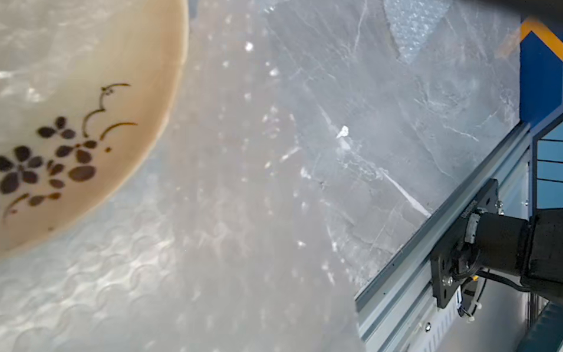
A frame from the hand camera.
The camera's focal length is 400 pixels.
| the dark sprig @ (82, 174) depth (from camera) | 6 inches. |
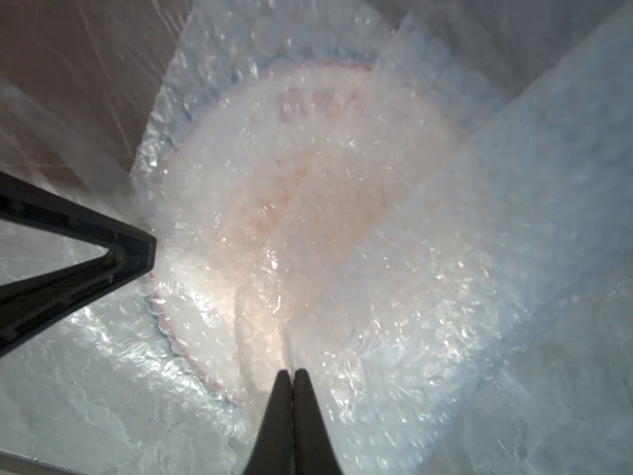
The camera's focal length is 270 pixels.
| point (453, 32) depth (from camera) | 5 inches. |
